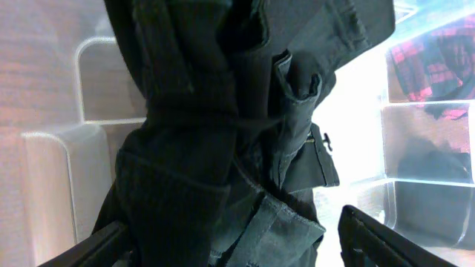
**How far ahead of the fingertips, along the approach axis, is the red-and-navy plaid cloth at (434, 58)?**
Approx. 25.3 cm

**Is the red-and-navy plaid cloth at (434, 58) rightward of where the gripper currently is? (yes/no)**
Yes

